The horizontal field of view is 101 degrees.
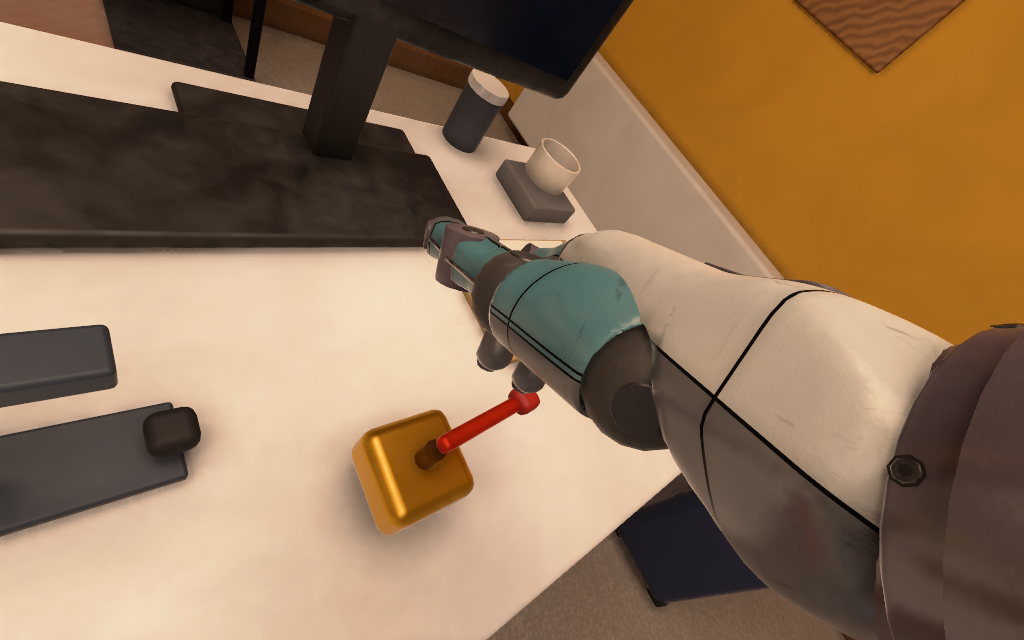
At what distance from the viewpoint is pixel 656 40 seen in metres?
2.015

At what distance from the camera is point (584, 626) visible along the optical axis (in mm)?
1176

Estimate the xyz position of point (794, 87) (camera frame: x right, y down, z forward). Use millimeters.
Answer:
(1100, -906, 1662)

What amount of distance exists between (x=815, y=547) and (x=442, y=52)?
57.1cm

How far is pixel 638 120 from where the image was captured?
194.8 cm

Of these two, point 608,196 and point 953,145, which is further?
point 608,196

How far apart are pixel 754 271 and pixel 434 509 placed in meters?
1.730

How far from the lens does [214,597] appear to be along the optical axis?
281mm

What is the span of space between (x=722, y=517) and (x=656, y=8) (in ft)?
8.251

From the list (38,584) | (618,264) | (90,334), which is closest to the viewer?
(618,264)

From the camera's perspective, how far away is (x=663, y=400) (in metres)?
0.084

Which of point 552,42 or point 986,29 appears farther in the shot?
point 986,29

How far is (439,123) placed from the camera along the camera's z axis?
227.2 centimetres

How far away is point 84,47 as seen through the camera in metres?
0.460

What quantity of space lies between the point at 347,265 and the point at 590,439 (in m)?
0.370

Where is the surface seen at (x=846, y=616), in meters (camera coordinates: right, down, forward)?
(0.048, 0.042, 0.061)

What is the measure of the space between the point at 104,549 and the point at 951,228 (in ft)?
6.895

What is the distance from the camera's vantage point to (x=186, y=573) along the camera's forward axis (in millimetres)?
280

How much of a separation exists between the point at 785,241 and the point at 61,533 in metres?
2.086

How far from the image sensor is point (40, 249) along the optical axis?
0.335 meters

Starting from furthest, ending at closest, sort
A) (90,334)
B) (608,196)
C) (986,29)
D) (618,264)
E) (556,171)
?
(608,196), (986,29), (556,171), (90,334), (618,264)

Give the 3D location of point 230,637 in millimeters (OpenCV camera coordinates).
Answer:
(-182, 205, 275)

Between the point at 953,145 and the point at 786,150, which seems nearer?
the point at 953,145
